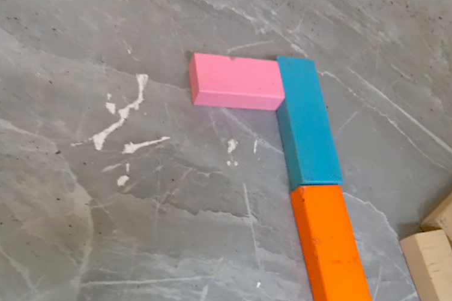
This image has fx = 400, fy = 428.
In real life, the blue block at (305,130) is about 89 millimeters long.
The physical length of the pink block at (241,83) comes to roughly 63 millimeters.
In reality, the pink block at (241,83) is 31 millimeters wide.
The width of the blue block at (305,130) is 33 millimeters.
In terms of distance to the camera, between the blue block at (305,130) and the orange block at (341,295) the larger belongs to the blue block.
